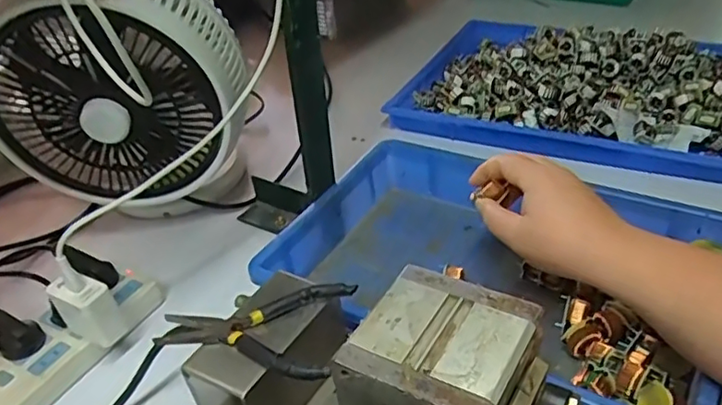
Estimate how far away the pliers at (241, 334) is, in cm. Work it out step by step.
Opposite edges: (162, 335), (330, 375)
Actual span across the line of sight ≈ 11.3 cm
Span in pixels = √((330 - 162)² + (375 - 335)²) = 173 px
Focal length ≈ 590 px
Distance = focal length × actual span / span in pixels = 590 × 11.3 / 173 = 38.5 cm
